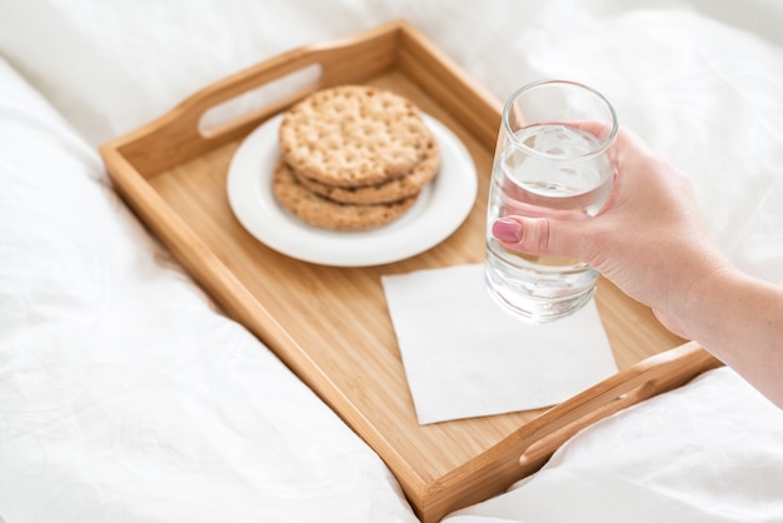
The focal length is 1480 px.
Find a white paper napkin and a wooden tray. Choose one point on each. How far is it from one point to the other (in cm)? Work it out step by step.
White paper napkin: pixel (487, 347), depth ≈ 101.0 cm
Wooden tray: pixel (352, 297), depth ≈ 104.8 cm
Offset across the image ≈ 9.9 cm
Depth offset = 104.8 - 101.0 = 3.8 cm
Total distance = sqrt(offset across the image^2 + depth offset^2) = sqrt(9.9^2 + 3.8^2) = 10.6 cm
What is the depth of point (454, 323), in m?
1.025
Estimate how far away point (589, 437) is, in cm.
93.3
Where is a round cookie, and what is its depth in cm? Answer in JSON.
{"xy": [353, 135], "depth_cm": 107.9}
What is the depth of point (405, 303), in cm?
104.0
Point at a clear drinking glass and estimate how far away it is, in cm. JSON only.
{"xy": [550, 190], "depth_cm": 90.4}
